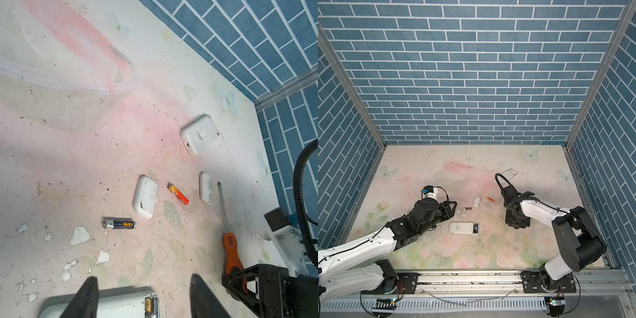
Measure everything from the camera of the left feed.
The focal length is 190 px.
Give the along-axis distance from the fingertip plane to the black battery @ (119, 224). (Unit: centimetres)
11.9 centimetres
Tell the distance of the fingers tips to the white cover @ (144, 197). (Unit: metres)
0.171 metres
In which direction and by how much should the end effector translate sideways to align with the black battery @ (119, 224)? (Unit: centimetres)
2.5 centimetres left
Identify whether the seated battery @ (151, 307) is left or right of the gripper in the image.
right
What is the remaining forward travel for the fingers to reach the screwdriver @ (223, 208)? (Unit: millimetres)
258 millimetres
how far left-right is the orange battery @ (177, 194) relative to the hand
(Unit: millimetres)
62 millimetres right
